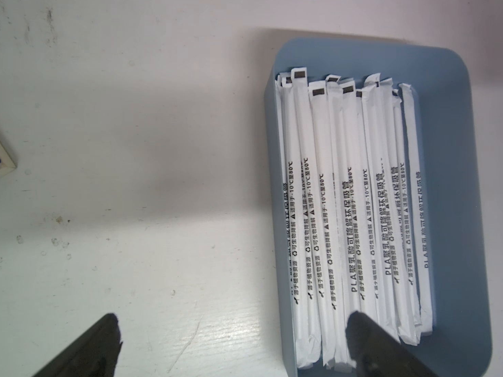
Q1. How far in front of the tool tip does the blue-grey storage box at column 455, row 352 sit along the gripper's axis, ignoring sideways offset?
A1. 6.7 cm

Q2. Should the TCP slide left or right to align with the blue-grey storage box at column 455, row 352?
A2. right

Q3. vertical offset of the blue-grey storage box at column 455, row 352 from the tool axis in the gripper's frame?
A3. down 13.3 cm

